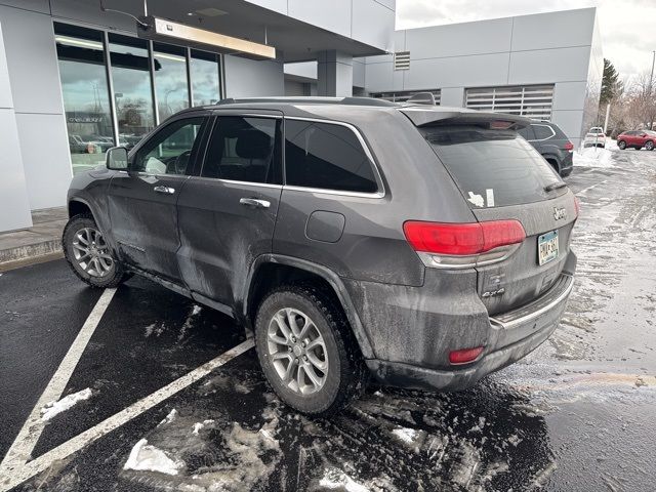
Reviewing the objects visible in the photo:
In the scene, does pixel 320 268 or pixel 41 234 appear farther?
pixel 41 234

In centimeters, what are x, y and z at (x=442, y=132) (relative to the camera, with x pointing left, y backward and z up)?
(-63, -262, 62)

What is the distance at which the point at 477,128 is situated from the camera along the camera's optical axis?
9.33ft

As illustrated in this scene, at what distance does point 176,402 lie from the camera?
3025mm

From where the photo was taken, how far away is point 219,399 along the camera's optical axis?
306cm

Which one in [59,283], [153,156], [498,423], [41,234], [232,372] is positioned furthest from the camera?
[41,234]

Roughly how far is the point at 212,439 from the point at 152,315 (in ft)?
6.78

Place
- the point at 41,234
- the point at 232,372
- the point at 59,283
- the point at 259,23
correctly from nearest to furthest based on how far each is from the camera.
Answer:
the point at 232,372
the point at 59,283
the point at 41,234
the point at 259,23

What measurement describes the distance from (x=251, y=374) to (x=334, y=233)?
4.62 feet

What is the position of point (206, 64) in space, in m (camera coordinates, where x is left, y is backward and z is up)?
(3.23, -12.63, 4.83)

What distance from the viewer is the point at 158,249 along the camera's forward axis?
3883 millimetres

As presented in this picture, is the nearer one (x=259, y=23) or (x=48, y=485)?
(x=48, y=485)

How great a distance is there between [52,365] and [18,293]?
206 cm

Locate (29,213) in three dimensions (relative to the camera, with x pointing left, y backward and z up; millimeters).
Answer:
(4646, -7395, 502)

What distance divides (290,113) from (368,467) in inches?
82.6

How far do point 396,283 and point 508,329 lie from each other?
664 millimetres

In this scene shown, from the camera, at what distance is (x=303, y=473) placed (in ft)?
7.94

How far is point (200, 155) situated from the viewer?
354 centimetres

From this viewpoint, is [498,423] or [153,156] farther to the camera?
[153,156]

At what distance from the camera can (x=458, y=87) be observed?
23.7m

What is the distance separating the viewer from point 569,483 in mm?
2395

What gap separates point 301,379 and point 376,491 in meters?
0.80

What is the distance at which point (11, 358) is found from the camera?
11.8 ft
